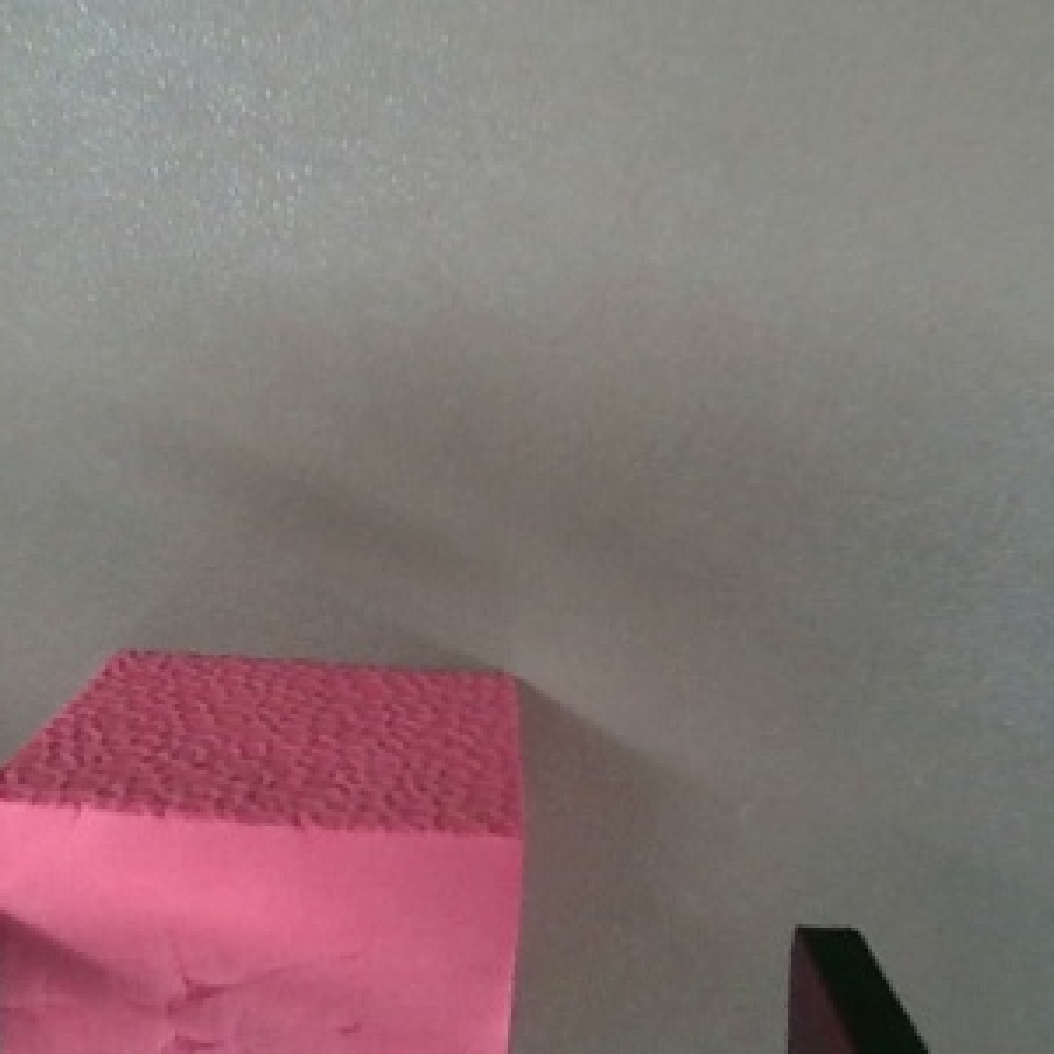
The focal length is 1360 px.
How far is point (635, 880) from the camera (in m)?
0.207
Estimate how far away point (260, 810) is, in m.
0.149
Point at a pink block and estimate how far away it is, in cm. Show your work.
Position in the image: (243, 870)
Opposite edges: (1, 985), (512, 985)
Size in the image = 512 - 1 = 511 px
Physical size ≈ 5.6 cm
Distance = focal length × physical size / size in the image = 1360 × 5.6 / 511 = 14.9 cm
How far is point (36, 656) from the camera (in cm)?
20.2
